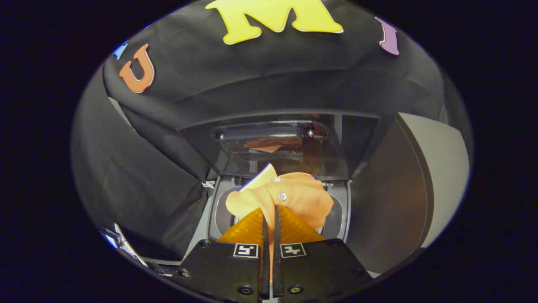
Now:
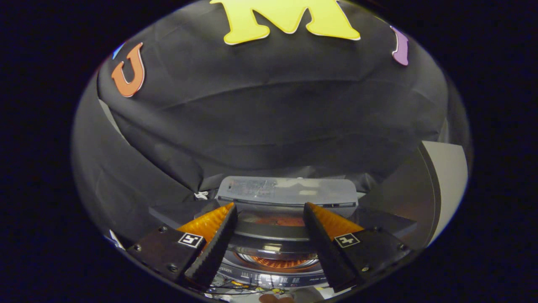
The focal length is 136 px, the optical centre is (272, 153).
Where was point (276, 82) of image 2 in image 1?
[272, 74]
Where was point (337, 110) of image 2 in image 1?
[331, 98]
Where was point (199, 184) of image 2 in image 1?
[206, 173]
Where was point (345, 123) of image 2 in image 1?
[341, 110]
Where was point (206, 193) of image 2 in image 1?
[213, 183]
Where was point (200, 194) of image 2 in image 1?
[207, 183]
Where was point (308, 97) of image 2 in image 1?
[303, 86]
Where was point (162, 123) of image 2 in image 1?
[172, 116]
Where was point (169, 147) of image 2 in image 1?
[178, 138]
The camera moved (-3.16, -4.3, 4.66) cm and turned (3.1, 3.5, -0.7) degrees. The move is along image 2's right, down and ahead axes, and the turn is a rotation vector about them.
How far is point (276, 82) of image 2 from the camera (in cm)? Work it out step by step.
Match in image 1: (272, 74)
Lens distortion: too large to triangulate
Depth by eye ≈ 36.5 cm
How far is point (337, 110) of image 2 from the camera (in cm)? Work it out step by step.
Match in image 1: (331, 98)
Lens distortion: too large to triangulate
Depth by eye ≈ 45.4 cm
